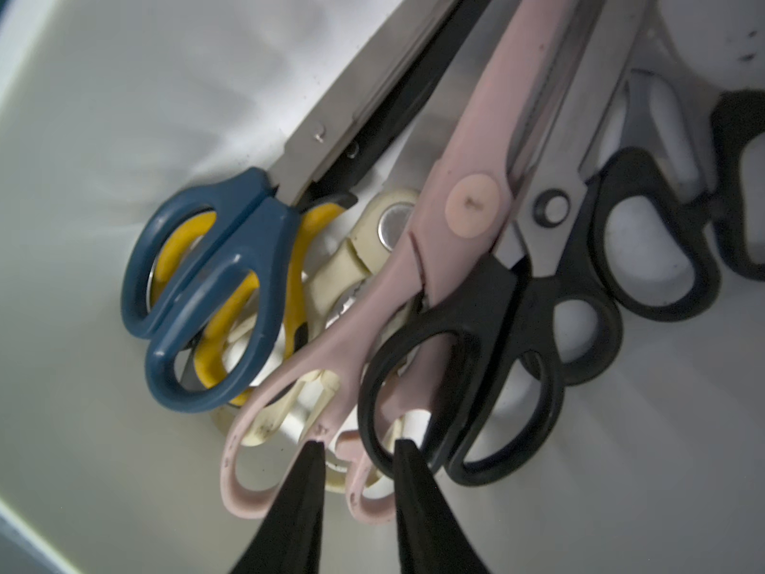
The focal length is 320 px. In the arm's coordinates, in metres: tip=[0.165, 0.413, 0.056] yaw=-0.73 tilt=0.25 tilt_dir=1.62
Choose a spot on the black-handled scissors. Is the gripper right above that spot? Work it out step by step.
Black-handled scissors: at (498, 312)
Spot straight below the gripper: (361, 453)
Gap right in the picture ≈ 0.036 m
Gap up in the picture ≈ 0.043 m
Picture right, in the arm's axes = (cos(yaw), sin(yaw)) = (cos(-0.73), sin(-0.73)) = (0.745, -0.667)
Picture up, in the arm's axes = (-sin(yaw), cos(yaw)) = (0.667, 0.745)
Move = gap right × picture right + gap up × picture up = 0.036 × (0.745, -0.667) + 0.043 × (0.667, 0.745) = (0.056, 0.008) m
Target = tip + move = (0.165, 0.413) + (0.056, 0.008) = (0.221, 0.421) m
Length of the move = √(0.056² + 0.008²) = 0.057 m
Lined up (within 0.02 m)? 0.057 ≥ 0.02, so no
